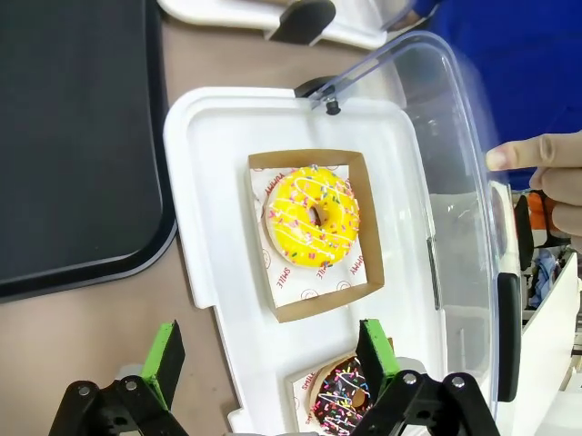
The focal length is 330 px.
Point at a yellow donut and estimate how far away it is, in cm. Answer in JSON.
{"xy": [312, 194], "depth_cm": 28.8}
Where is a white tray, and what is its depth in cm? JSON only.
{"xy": [216, 126], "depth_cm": 27.9}
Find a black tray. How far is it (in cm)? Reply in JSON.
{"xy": [87, 218], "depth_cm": 22.5}
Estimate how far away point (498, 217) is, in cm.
17.0
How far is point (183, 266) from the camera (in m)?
0.26
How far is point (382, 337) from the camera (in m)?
0.12
